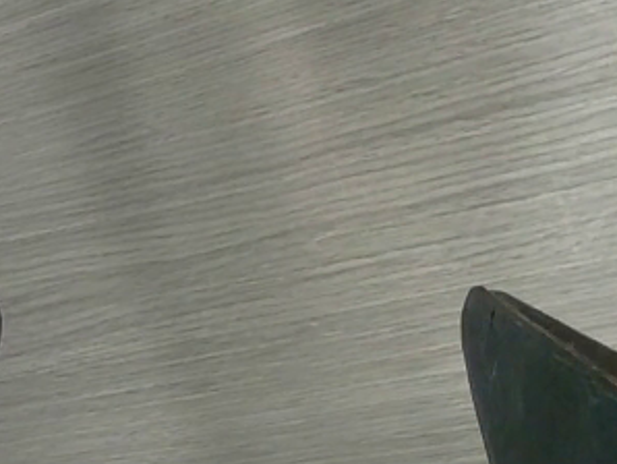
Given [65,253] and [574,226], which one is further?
[65,253]

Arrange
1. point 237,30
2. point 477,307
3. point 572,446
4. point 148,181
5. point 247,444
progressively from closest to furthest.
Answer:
point 572,446 → point 477,307 → point 237,30 → point 148,181 → point 247,444

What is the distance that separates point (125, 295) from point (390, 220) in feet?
0.352

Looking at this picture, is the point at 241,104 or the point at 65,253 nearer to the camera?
the point at 241,104

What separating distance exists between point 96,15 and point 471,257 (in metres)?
0.154

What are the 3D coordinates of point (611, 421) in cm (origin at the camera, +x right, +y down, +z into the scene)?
(3.4, 2.1, 9.5)

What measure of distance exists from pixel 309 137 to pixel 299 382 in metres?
0.094

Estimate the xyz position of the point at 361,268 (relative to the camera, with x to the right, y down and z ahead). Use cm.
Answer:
(1.8, 1.3, 28.9)

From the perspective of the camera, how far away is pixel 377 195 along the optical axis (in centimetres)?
27.9

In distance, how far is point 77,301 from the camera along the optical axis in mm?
318

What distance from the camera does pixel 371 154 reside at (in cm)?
27.5

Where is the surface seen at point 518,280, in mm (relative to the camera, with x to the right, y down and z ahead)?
(70, 16, 280)

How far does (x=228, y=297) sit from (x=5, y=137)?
10.4 centimetres

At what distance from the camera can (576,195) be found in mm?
266

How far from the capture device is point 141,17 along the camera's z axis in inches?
10.81

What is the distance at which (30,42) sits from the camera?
0.937ft

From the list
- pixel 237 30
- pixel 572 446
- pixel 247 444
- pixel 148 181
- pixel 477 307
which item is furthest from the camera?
pixel 247 444

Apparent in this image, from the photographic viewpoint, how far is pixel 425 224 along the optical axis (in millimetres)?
280

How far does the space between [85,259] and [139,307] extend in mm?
28

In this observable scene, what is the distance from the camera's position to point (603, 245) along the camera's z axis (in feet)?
0.887

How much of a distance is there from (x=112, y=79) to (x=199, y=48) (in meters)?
0.035

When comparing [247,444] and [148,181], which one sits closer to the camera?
[148,181]

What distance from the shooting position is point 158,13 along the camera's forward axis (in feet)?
0.896
